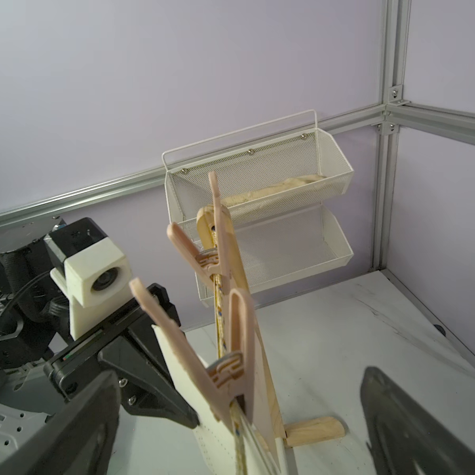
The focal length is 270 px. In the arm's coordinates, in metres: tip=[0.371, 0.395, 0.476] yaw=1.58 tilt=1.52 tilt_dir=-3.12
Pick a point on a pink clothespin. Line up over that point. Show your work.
Pink clothespin: at (230, 361)
Spot straight below the gripper: (245, 411)
Error right in the picture ≈ -0.003 m
Error up in the picture ≈ 0.010 m
Picture right, in the arm's axes = (cos(yaw), sin(yaw)) = (cos(1.58), sin(1.58)) = (-0.009, 1.000)
Picture up, in the arm's axes = (-sin(yaw), cos(yaw)) = (-1.000, -0.009)
Move = error right × picture right + error up × picture up = -0.003 × (-0.009, 1.000) + 0.010 × (-1.000, -0.009) = (-0.010, -0.003) m
Goal = tip + move = (0.371, 0.395) + (-0.010, -0.003) = (0.361, 0.392) m
Distance to move = √((-0.010)² + (-0.003)²) = 0.010 m
Lined up before the move (within 0.02 m)? 0.010 < 0.02, so yes
